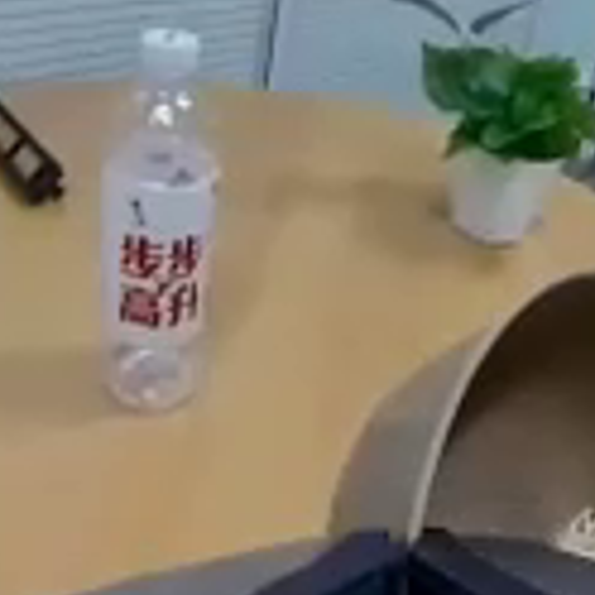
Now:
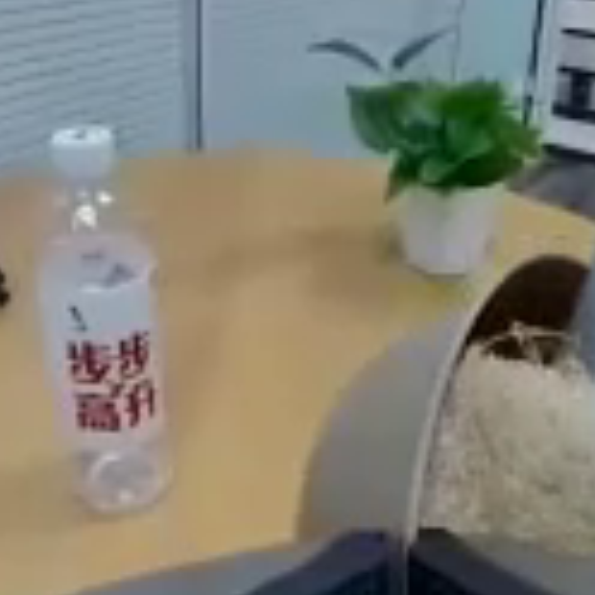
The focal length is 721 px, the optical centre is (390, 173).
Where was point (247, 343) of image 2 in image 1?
[287, 274]
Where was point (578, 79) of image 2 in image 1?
out of view
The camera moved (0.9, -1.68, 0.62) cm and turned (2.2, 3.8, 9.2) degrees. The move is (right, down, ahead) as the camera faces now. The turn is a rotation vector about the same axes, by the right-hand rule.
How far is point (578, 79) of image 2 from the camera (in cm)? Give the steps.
In image 1: out of view, so can't triangulate
Depth by eye ≈ 368.9 cm
